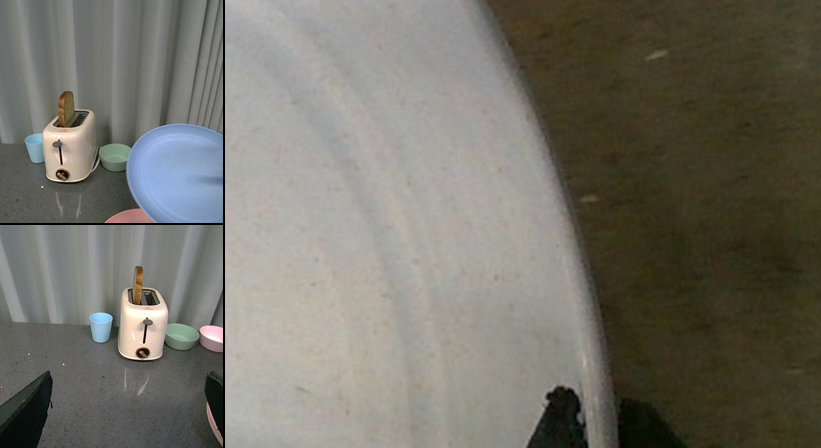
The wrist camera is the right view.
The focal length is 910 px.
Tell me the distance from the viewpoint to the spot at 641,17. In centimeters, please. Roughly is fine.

35 centimeters

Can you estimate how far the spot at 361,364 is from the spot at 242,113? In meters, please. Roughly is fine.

0.04 meters

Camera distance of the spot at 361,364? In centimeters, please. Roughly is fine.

12 centimeters

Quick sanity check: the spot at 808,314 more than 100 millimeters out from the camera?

yes

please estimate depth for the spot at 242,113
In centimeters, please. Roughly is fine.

13 centimeters

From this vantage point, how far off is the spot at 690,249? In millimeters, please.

302 millimeters

